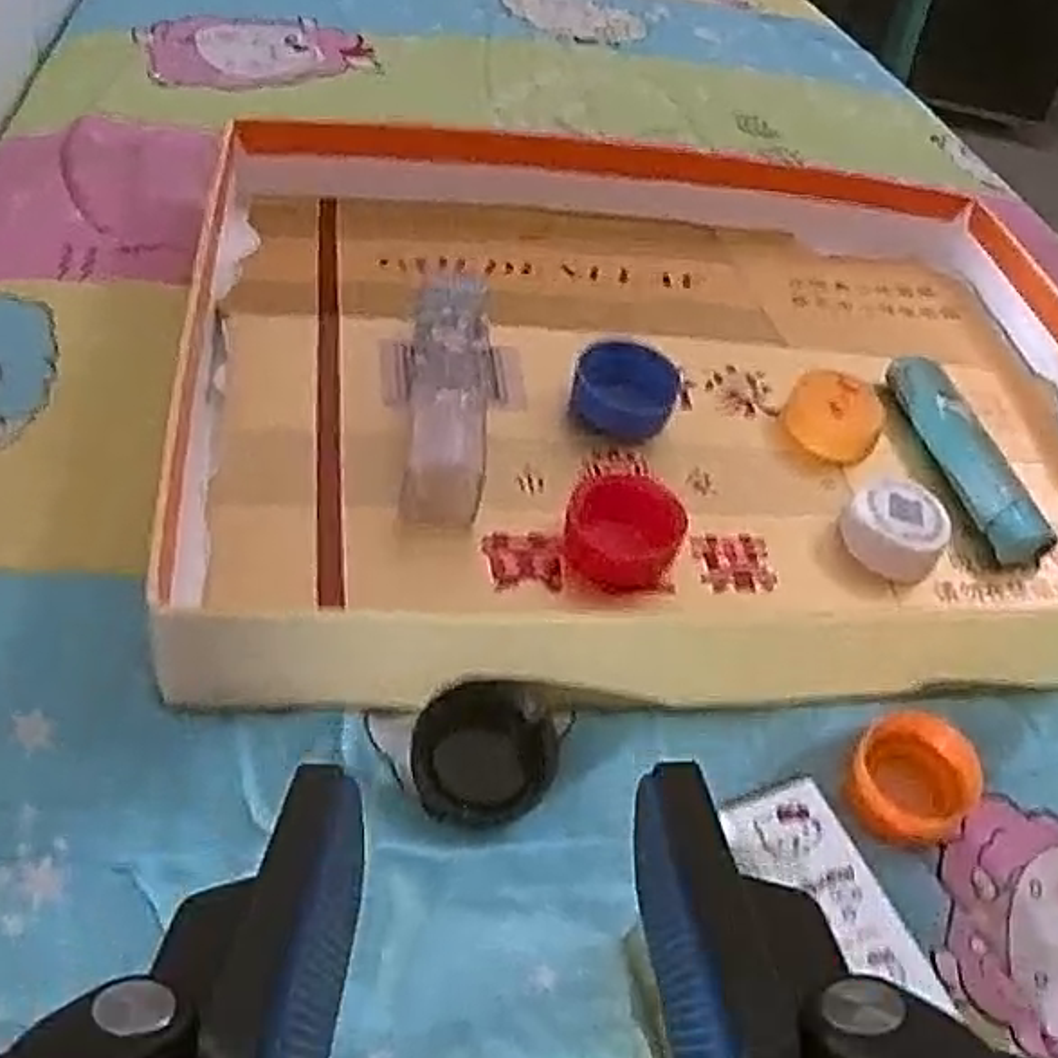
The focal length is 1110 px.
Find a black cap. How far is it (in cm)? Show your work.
Pixel: (480, 750)
Edges: (466, 827), (500, 680)
Span in the image = √((500 - 466)² + (827 - 680)²) = 151 px
True span ≈ 3.1 cm
Depth = focal length · true span / span in the image = 1110 · 3.1 / 151 = 22.8 cm
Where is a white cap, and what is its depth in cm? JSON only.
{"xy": [894, 530], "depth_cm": 28.4}
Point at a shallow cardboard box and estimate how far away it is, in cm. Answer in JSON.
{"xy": [700, 667], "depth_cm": 23.6}
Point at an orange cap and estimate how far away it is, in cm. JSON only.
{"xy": [831, 419], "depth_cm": 31.3}
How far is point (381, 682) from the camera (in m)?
0.224
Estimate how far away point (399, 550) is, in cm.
26.9
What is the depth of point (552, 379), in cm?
32.3
